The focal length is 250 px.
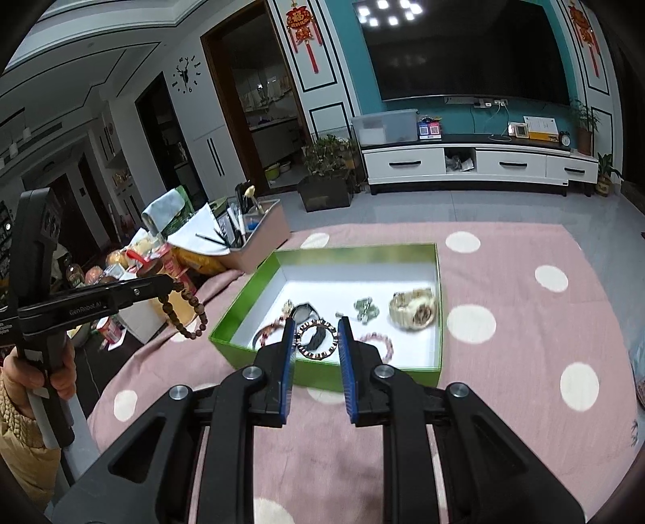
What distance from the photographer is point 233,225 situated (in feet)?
1.781

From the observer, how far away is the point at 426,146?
1464 millimetres

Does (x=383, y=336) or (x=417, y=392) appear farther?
(x=383, y=336)

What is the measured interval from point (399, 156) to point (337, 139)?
0.550m

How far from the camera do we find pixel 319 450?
207 mm

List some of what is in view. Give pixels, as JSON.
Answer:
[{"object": "wooden bead bracelet", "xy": [186, 312]}, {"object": "copper ring bracelet", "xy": [317, 339]}, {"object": "green box", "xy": [437, 306]}]

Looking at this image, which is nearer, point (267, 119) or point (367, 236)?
point (367, 236)

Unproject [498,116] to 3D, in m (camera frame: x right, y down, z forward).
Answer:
(1.395, -1.127, 1.291)

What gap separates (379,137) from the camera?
5.200 feet

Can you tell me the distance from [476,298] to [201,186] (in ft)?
11.167

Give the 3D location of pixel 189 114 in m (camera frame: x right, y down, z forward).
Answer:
(-1.567, -1.784, 2.306)

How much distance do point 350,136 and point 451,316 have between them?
197.3 centimetres

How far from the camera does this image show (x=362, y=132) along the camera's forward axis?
1602mm

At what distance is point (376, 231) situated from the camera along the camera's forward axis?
0.535 metres

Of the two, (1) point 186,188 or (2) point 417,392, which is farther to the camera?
(1) point 186,188

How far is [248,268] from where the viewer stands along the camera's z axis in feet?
1.751

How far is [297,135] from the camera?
3.601 m

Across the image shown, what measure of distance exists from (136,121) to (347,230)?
402.9 centimetres
